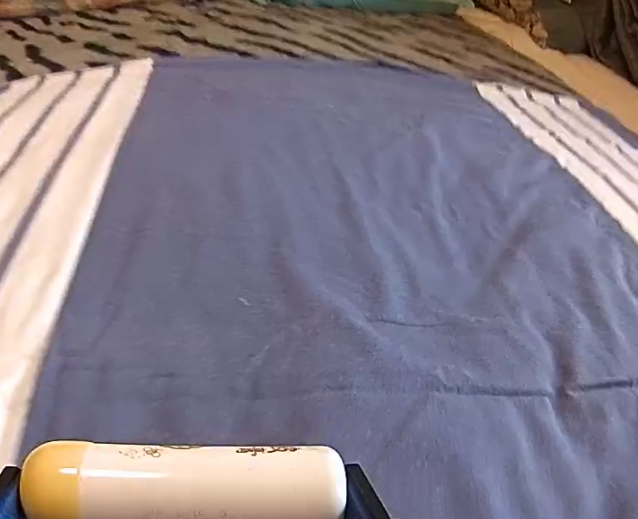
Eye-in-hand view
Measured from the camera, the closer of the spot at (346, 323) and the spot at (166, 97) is the spot at (346, 323).
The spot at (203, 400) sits 23 cm from the camera.
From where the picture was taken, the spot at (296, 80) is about 65 cm away.
